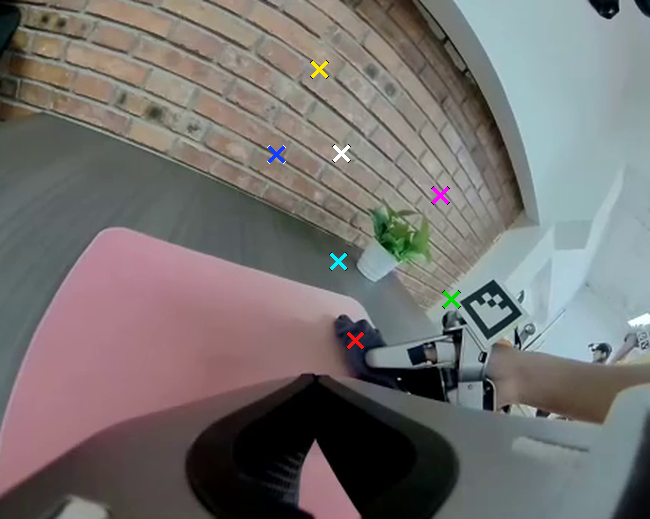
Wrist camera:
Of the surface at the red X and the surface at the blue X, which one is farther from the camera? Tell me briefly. The surface at the blue X is farther.
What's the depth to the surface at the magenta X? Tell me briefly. Looks like 77.8 cm.
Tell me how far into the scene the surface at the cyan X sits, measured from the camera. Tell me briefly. I'd say 56.8 cm.
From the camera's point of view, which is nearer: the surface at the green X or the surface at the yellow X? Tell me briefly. The nearer one is the surface at the yellow X.
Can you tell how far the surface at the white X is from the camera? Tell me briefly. Maybe 57.8 cm.
